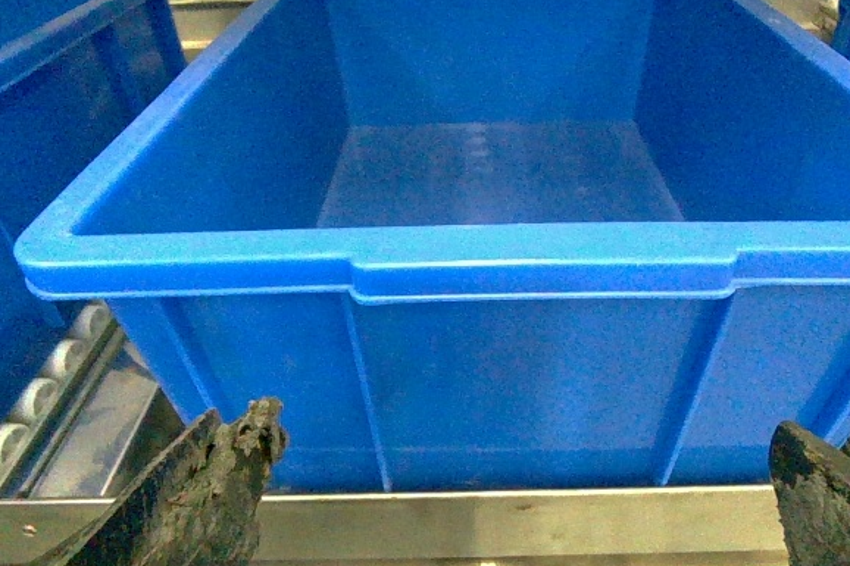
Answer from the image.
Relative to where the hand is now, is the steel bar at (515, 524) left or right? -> right
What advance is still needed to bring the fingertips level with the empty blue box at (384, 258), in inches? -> roughly 3.3 inches
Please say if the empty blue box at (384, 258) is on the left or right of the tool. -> left
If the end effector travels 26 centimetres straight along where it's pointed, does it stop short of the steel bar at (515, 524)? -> no
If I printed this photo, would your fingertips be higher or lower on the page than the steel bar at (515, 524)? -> higher
